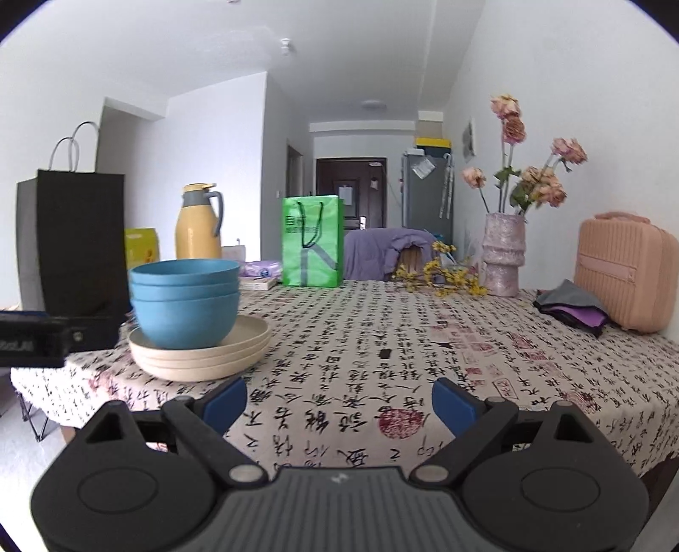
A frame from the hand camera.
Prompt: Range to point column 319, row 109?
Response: 13.1 feet

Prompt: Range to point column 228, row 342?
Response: 1.5 feet

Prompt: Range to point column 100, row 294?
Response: 1.8 feet

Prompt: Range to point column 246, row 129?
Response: 9.7 feet

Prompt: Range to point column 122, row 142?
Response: 10.3 feet

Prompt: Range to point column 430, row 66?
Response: 7.8 feet

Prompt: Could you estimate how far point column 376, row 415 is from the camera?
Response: 1.0 feet

